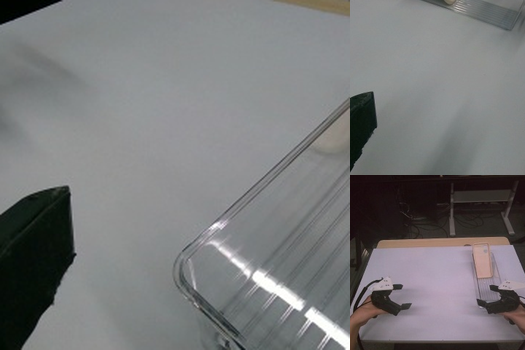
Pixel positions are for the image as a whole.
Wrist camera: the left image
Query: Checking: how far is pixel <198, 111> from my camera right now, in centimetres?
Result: 28.3
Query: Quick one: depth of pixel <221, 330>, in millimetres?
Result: 161
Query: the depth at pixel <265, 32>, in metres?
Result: 0.353
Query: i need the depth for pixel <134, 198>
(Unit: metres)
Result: 0.231
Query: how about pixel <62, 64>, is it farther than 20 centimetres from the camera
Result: Yes
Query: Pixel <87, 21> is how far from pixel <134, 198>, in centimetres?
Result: 35.0
